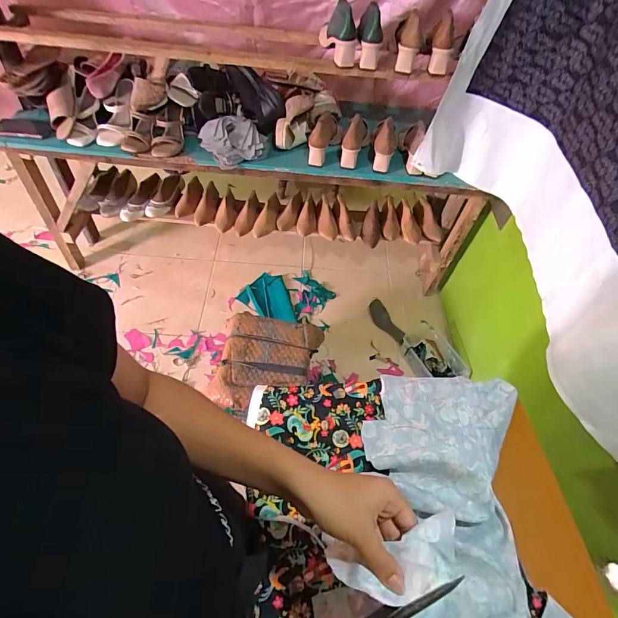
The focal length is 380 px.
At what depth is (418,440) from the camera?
0.607 m

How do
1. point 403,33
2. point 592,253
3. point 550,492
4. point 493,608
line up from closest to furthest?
point 493,608, point 550,492, point 592,253, point 403,33

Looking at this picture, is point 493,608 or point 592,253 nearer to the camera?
point 493,608

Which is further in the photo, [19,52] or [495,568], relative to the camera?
[19,52]

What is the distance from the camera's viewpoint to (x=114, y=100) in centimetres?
118.7

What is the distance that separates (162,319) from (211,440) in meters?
1.332

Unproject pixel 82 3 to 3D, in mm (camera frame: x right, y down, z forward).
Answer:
(-706, -953, 1191)

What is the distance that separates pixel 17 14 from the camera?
45.22 inches

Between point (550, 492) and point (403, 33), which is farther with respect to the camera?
point (403, 33)

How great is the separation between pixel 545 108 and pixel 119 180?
1.602m

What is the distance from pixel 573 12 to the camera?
0.924m

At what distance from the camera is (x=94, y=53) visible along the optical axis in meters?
1.197

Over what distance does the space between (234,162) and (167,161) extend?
0.712 ft

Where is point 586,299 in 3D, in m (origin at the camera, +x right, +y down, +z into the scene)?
(0.589, -0.020, 0.812)

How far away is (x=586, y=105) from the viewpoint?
0.924 meters

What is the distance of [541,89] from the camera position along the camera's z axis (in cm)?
104.8

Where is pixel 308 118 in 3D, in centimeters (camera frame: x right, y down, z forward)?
(-0.3, -62.1, 124.7)

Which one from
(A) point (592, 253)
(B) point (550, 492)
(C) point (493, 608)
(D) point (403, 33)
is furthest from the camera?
(D) point (403, 33)

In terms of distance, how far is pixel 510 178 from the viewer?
48.07 inches

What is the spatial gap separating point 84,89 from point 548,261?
4.799ft

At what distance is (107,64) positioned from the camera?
1208 millimetres

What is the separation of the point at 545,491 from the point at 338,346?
95.3cm

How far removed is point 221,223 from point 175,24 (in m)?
0.677
